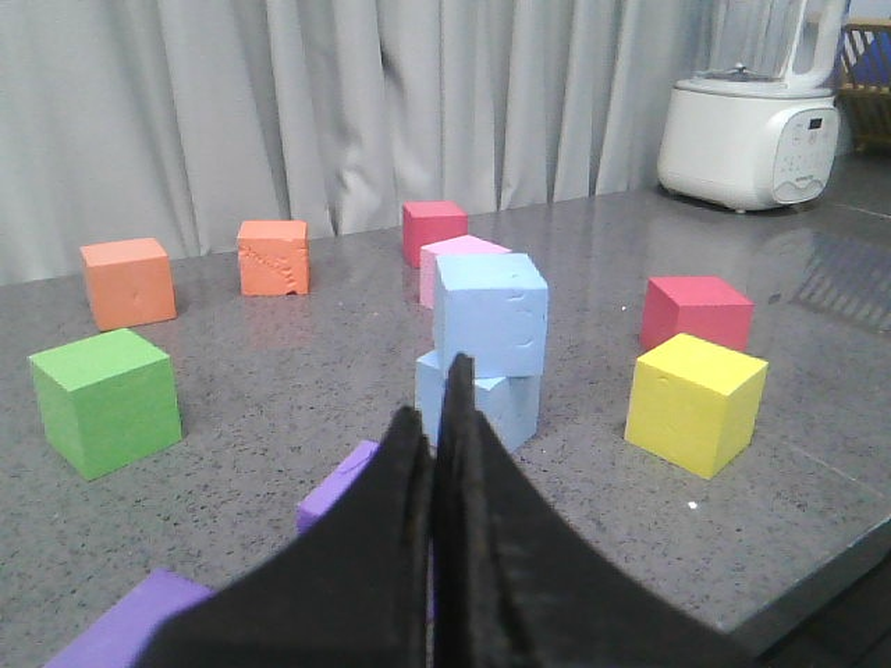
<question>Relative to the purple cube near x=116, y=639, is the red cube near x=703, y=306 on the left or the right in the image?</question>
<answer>Right</answer>
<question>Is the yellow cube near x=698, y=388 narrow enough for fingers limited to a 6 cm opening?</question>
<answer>No</answer>
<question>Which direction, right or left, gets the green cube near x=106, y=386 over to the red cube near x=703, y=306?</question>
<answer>Right</answer>
